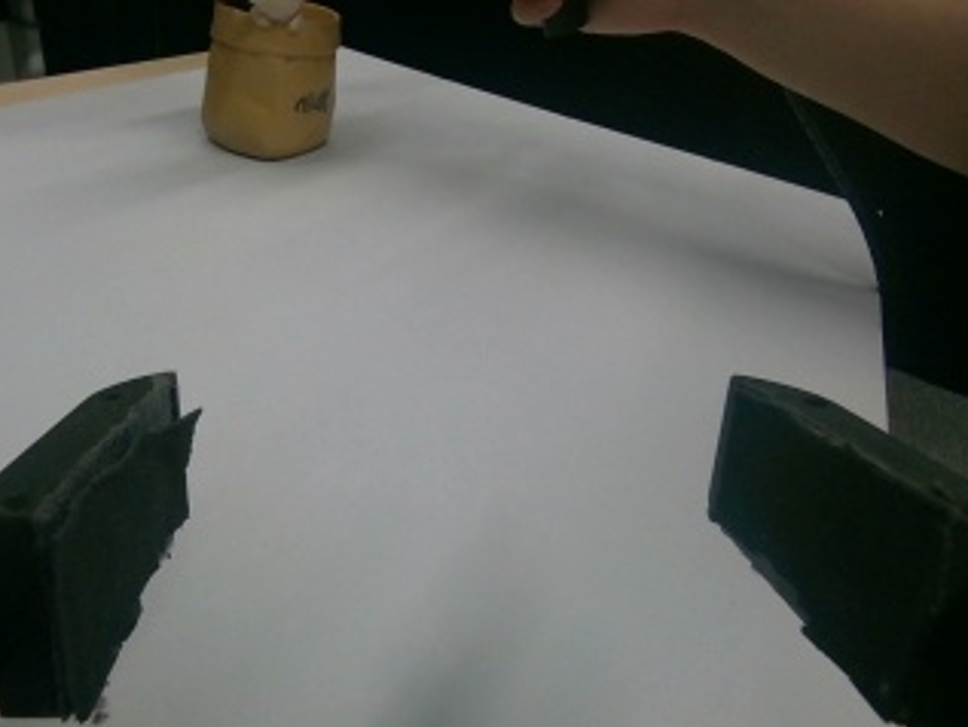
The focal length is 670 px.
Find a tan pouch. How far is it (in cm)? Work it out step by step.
Location: (270, 62)
Edge pixels: (207, 76), (335, 83)
Size in the image = √((335 − 207)² + (83 − 76)²) = 128 px
Real size ≈ 7.5 cm
Distance from the camera = focal length × real size / size in the image = 670 × 7.5 / 128 = 39.3 cm
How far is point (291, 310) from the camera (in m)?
0.281
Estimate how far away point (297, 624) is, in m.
0.169
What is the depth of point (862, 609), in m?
0.073
